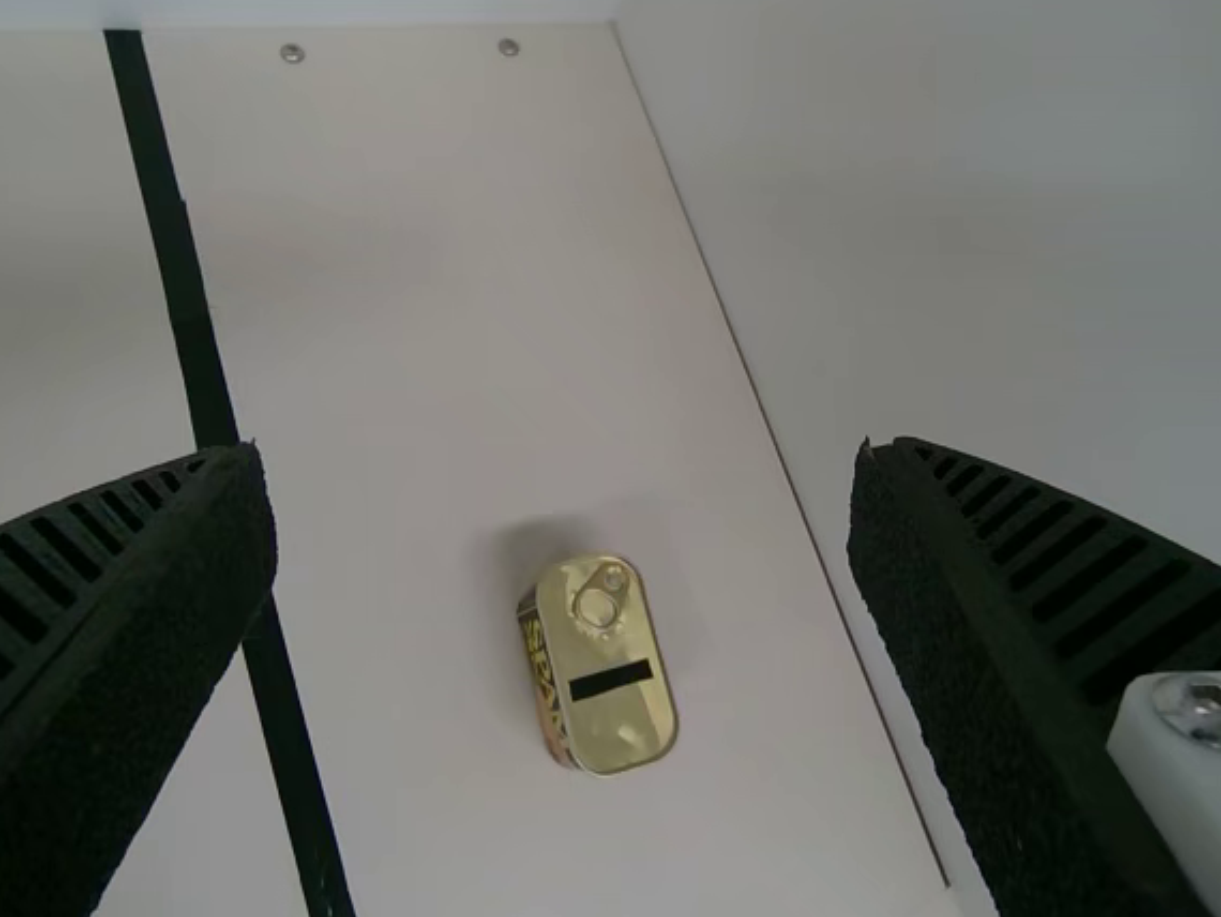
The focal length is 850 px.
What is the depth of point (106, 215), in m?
0.436
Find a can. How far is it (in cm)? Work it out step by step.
Position in the image: (605, 699)
Endpoints: (567, 561), (622, 771)
Size in the image = √((622 - 567)² + (771 - 561)²) = 217 px
Actual size ≈ 9.9 cm
Distance from the camera = focal length · actual size / size in the image = 850 · 9.9 / 217 = 38.8 cm
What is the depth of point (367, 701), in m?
0.402
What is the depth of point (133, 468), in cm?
40.0
